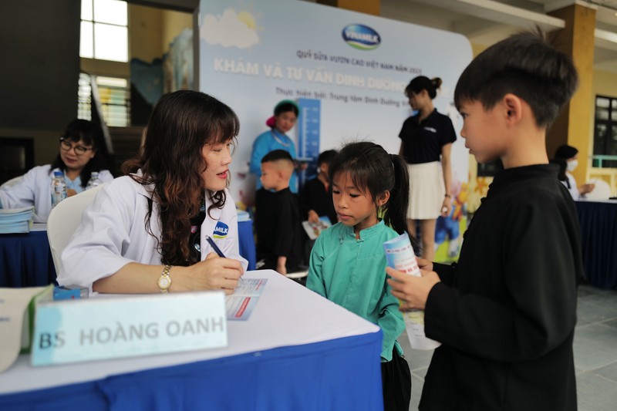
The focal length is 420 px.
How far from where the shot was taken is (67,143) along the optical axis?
2740 mm

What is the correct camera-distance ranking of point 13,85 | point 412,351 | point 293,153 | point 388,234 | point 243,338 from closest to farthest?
point 243,338 < point 388,234 < point 412,351 < point 293,153 < point 13,85

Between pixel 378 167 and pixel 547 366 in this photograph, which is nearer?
pixel 547 366

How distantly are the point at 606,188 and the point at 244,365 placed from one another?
560 cm

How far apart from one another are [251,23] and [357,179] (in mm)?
3093

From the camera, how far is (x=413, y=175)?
146 inches

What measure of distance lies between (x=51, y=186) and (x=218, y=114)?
199cm

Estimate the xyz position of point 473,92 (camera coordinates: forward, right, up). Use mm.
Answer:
(845, 333, 228)

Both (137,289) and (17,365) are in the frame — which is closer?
(17,365)

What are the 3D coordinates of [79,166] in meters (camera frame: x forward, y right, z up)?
(2.86, -1.57, 0.26)

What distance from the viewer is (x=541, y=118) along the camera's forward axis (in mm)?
799

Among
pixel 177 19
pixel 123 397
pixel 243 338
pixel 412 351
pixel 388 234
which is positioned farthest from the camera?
pixel 177 19

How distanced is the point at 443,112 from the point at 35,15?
22.3ft

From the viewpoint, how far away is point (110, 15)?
37.7 feet

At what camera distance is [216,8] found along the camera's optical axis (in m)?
3.70

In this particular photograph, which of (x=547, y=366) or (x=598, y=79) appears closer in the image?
(x=547, y=366)

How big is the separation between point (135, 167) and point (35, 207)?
6.12 ft

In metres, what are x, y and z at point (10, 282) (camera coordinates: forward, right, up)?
(2.12, -1.51, -0.39)

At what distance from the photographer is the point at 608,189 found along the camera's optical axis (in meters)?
4.97

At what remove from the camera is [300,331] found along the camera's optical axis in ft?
2.52

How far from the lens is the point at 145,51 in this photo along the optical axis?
38.1ft

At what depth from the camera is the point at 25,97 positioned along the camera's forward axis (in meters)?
7.36

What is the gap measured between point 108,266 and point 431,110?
3134 mm
